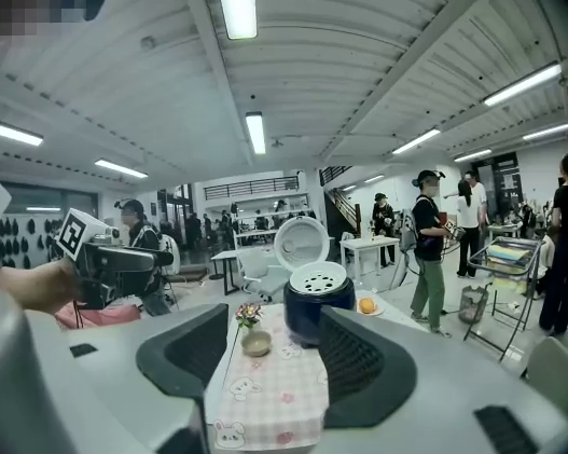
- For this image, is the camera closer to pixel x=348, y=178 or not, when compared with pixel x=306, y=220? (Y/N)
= N
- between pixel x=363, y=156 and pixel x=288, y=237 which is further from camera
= pixel x=363, y=156
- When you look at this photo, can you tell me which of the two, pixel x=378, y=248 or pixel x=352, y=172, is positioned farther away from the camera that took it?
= pixel x=352, y=172
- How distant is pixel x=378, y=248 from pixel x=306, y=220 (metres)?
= 2.66
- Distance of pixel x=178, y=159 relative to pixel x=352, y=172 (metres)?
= 4.68
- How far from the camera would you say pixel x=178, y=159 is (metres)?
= 3.01
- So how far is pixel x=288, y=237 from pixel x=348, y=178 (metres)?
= 4.62
